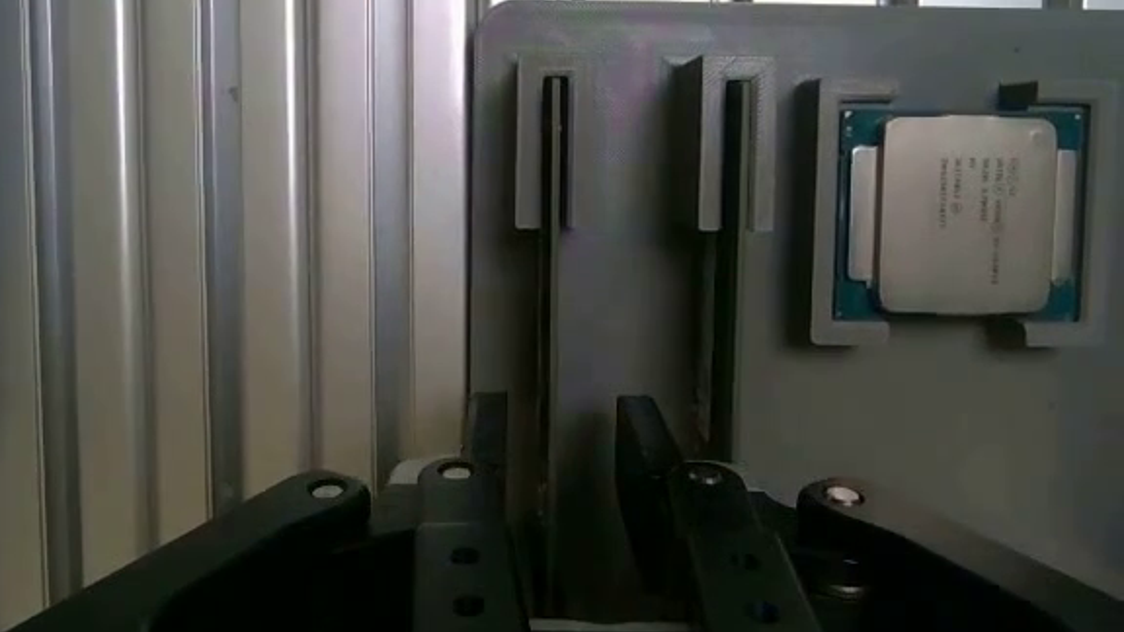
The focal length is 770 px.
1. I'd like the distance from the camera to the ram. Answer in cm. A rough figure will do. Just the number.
16
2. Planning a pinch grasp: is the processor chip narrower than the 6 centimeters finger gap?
yes
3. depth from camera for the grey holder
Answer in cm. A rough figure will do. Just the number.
18
